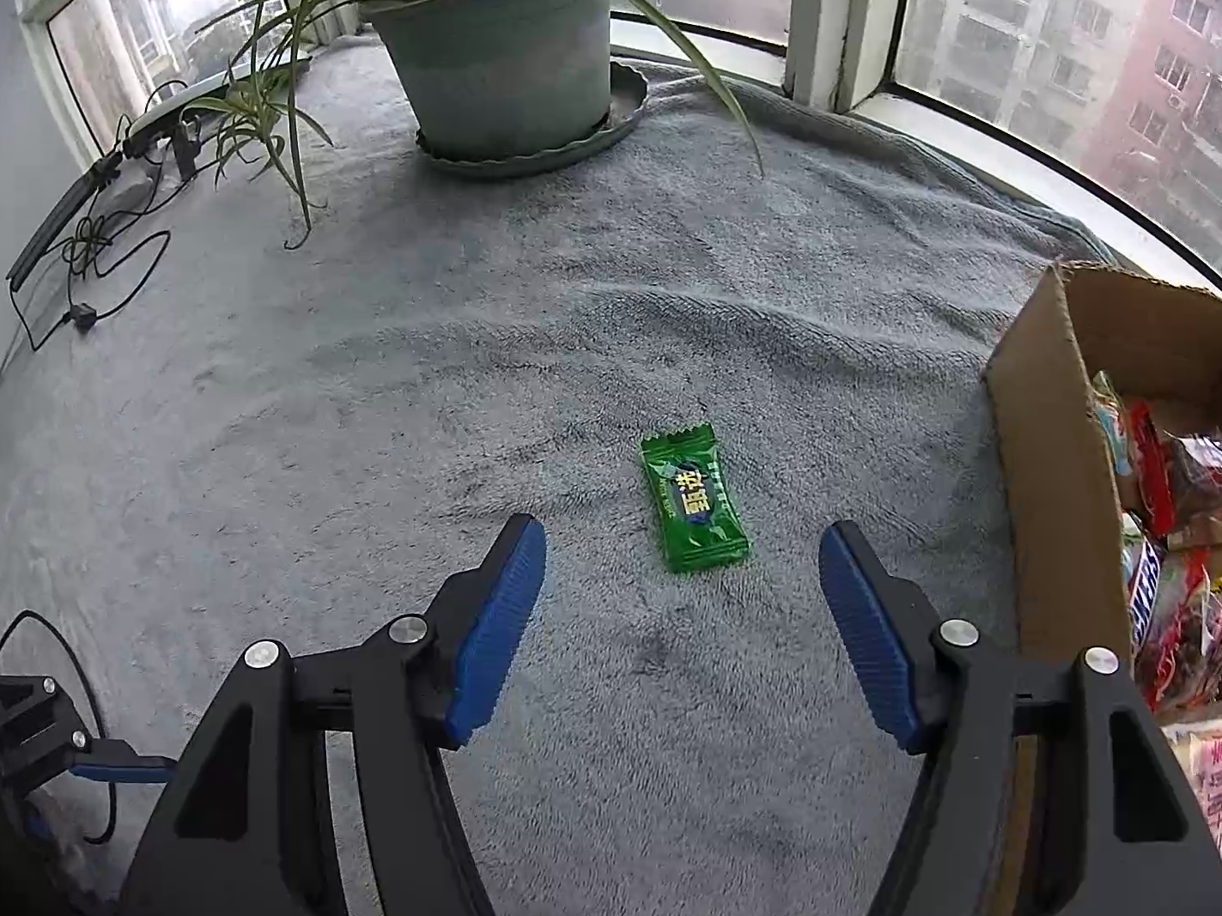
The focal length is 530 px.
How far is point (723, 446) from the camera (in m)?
0.177
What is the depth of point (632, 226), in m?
0.241
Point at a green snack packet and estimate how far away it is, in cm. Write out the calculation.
Pixel: (700, 524)
Edges: (659, 508), (725, 491)
Size in pixels = √((725 − 659)² + (508 − 491)²) = 68 px
Physical size ≈ 2.1 cm
Distance from the camera = focal length × physical size / size in pixels = 530 × 2.1 / 68 = 16.4 cm
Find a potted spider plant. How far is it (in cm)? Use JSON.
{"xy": [495, 33], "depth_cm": 19.6}
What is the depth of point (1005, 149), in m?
0.257
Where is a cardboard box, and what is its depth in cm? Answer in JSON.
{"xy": [1115, 312], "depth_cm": 15.1}
